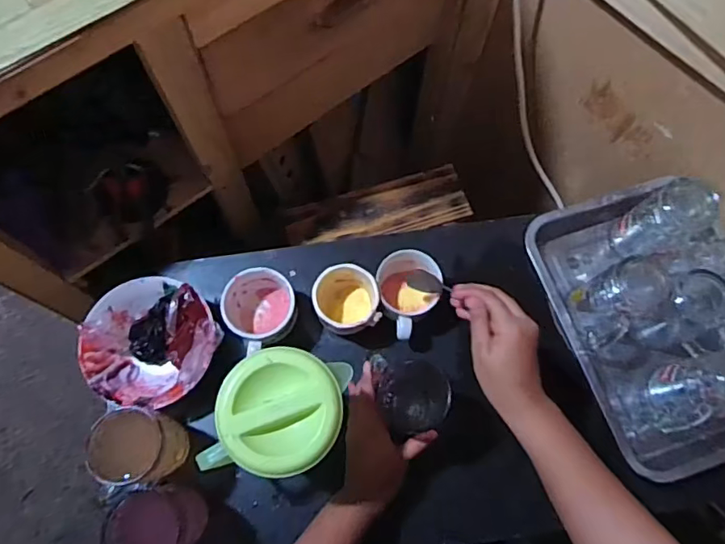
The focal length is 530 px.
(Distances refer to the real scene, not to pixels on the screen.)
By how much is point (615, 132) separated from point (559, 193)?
0.529 feet

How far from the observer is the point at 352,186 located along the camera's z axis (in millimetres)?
1027

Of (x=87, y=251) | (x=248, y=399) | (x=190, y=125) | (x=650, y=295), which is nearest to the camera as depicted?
(x=248, y=399)

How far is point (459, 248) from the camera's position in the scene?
28.65 inches

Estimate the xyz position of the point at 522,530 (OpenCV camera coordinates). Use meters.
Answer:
(0.202, 0.326, 0.672)

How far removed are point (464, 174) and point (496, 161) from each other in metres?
0.090

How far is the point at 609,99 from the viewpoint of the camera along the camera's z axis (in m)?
0.754

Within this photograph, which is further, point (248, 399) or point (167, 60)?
point (167, 60)

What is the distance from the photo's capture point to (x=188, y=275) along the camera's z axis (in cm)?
70.4

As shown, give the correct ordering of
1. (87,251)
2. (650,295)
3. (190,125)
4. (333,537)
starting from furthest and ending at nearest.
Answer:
(87,251) → (190,125) → (650,295) → (333,537)

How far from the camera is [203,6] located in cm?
53.5

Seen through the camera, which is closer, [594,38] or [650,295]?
[650,295]

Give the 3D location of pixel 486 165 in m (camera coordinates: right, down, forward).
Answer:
(0.233, -0.199, 1.003)

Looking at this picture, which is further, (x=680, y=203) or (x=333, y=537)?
(x=680, y=203)

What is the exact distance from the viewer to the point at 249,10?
57.0 centimetres

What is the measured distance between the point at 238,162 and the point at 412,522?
1.782 ft

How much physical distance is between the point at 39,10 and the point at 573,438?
2.012 ft

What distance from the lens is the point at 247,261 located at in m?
0.729

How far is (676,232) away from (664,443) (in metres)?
0.268

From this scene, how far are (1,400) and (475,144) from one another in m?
1.351

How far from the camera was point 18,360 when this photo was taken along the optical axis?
1.422 metres

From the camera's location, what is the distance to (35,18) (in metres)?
0.476

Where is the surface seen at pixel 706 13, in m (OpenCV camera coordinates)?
(0.354, -0.267, 0.551)
